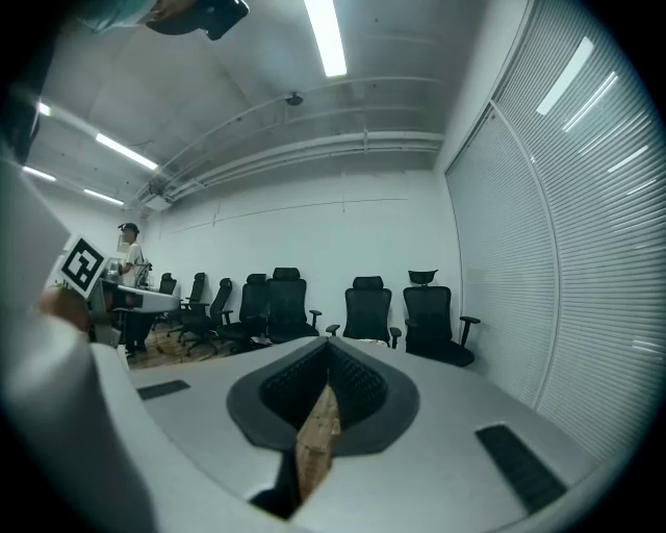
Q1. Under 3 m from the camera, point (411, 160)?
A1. Yes

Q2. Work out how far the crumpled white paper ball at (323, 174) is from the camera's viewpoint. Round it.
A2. No crumpled white paper ball in view, so I can't say.

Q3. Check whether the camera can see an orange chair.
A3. No

